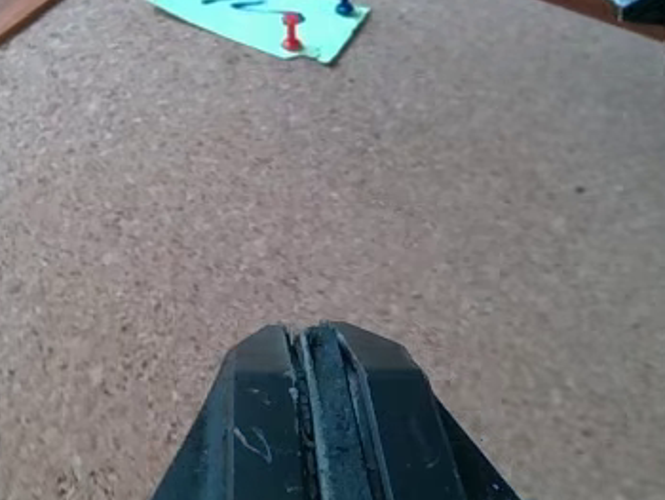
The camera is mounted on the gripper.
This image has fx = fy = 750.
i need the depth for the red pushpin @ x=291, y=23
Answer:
29.4 centimeters.
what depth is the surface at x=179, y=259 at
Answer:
21.0 centimeters.
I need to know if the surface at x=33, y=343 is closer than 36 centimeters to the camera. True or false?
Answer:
True.
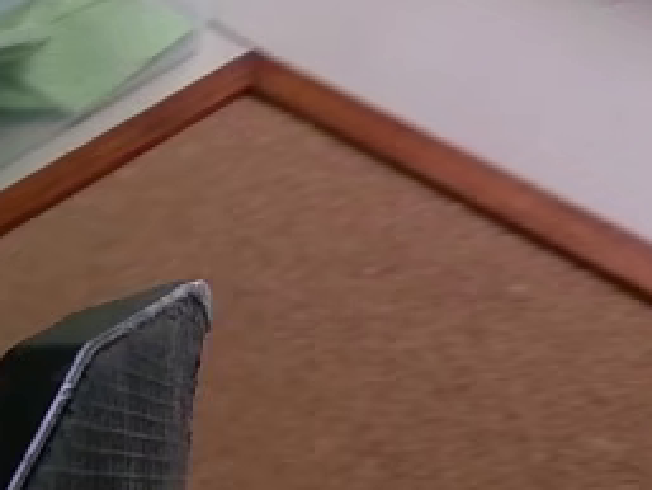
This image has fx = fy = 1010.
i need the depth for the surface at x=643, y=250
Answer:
28.0 centimeters.
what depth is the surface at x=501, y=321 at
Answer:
27.0 centimeters.
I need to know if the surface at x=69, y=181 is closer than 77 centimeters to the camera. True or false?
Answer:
True.
